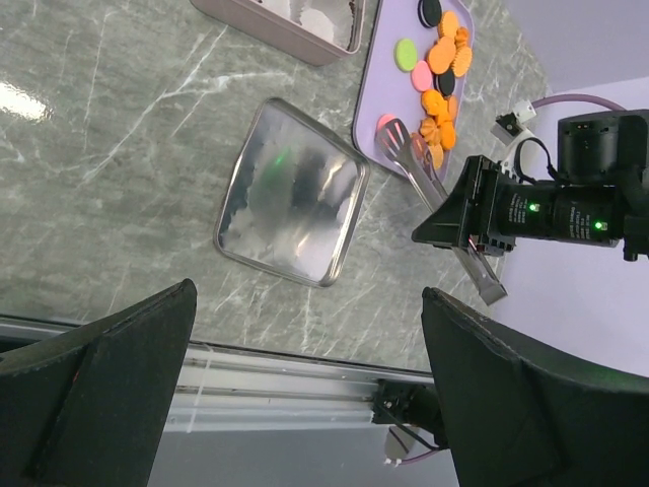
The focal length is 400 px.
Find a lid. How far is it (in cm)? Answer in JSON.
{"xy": [298, 183], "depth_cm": 48.2}
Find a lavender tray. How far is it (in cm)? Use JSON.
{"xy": [388, 91], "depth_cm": 56.4}
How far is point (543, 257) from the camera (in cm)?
87.8
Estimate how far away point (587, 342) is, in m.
0.770
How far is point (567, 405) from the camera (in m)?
0.061
